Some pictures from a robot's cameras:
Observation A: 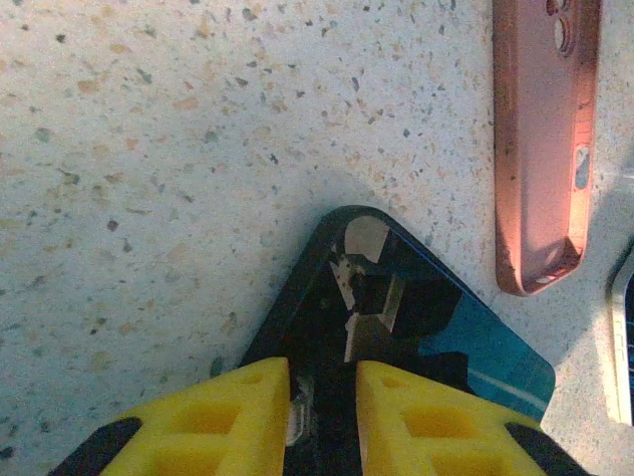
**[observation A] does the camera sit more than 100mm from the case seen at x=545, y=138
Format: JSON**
{"value": true}

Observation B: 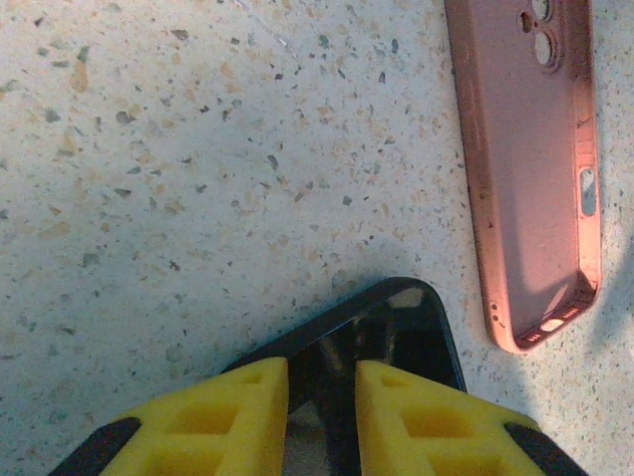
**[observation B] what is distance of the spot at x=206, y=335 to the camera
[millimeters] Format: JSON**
{"value_mm": 95}

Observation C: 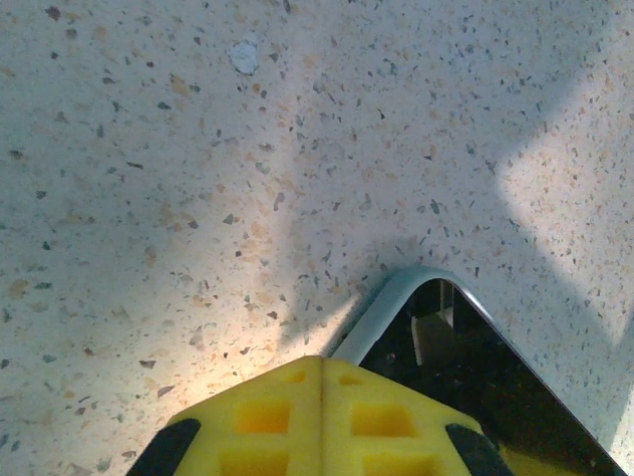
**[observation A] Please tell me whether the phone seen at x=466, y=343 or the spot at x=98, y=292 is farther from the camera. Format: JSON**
{"value": "phone seen at x=466, y=343"}

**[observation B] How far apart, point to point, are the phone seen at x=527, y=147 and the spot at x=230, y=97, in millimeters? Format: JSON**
{"value_mm": 123}

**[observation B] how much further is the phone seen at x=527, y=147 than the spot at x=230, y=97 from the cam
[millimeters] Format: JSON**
{"value_mm": 61}

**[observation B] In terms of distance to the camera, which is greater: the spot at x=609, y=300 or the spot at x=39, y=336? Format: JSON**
{"value": "spot at x=609, y=300"}

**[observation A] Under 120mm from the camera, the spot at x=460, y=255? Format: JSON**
{"value": false}

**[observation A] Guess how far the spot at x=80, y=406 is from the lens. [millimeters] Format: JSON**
{"value_mm": 78}

